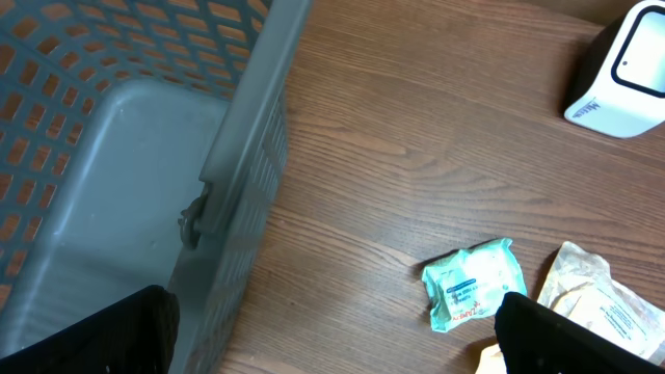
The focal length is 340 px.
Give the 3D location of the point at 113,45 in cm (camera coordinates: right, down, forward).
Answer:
(-22.2, -14.4, 33.7)

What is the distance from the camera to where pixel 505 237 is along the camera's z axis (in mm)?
398

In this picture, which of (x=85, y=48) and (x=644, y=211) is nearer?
(x=85, y=48)

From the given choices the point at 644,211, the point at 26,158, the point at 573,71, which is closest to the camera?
the point at 26,158

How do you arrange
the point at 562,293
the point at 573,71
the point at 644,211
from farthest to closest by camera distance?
1. the point at 573,71
2. the point at 644,211
3. the point at 562,293

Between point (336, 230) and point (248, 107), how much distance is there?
257mm

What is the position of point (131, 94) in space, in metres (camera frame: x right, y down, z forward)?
(-0.242, -0.113, 0.401)

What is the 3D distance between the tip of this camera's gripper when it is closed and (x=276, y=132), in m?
0.221

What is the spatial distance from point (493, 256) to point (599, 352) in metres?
0.340

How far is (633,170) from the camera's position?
41.1 centimetres

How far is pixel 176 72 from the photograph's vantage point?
0.366 metres

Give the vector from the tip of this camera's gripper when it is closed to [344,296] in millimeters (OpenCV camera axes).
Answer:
(13, 91, 292)

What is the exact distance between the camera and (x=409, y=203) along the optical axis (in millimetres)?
405

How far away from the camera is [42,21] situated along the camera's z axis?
0.962ft

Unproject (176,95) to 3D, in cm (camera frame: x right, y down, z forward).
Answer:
(-19.0, -11.2, 40.5)

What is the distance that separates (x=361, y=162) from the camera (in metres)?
0.415

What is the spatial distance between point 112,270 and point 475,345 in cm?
41.2

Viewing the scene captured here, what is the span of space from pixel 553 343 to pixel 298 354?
0.353 m

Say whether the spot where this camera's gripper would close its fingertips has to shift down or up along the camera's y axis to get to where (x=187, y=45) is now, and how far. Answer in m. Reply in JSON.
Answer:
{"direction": "up", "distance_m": 0.161}

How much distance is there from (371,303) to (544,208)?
23.8 centimetres

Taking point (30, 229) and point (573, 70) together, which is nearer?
point (30, 229)

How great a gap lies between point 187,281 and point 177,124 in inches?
11.55

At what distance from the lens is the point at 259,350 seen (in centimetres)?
37.8

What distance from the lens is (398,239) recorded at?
0.398 metres

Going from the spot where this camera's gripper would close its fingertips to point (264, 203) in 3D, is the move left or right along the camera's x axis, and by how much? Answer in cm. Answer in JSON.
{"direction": "left", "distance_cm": 6.8}

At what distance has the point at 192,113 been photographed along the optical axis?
403 millimetres
